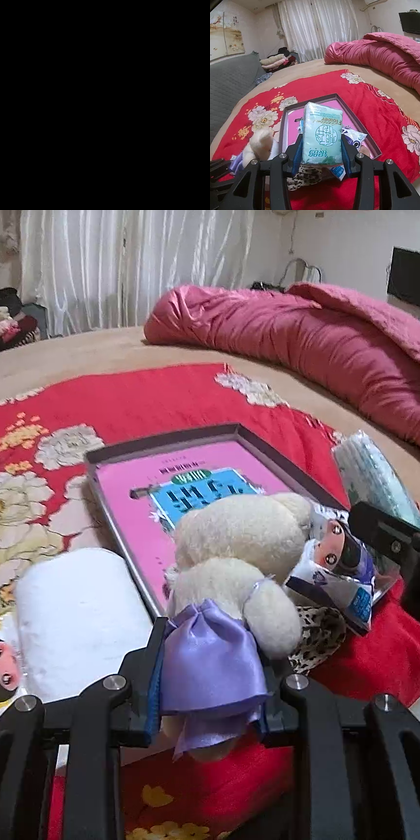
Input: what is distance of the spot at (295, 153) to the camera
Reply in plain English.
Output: From where the picture was taken, the spot at (295, 153) is about 8.2 centimetres away.
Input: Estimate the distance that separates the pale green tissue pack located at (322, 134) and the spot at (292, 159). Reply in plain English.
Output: The Euclidean distance from the pale green tissue pack located at (322, 134) to the spot at (292, 159) measures 4.3 centimetres.
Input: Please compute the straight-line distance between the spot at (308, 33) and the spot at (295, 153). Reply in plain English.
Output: Measured in 3D, the distance from the spot at (308, 33) to the spot at (295, 153) is 296.6 centimetres.
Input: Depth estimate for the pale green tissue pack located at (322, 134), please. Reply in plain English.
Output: The pale green tissue pack located at (322, 134) appears at a camera distance of 10.3 centimetres.
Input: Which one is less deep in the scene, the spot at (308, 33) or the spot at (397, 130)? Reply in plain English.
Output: Out of the spot at (308, 33) and the spot at (397, 130), closest to the camera is the spot at (397, 130).
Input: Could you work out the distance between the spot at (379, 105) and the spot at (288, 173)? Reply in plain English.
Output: The spot at (379, 105) and the spot at (288, 173) are 35.7 centimetres apart.
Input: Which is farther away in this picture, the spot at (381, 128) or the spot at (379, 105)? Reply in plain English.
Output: Between the spot at (381, 128) and the spot at (379, 105), the greater distance from the camera belongs to the spot at (379, 105).
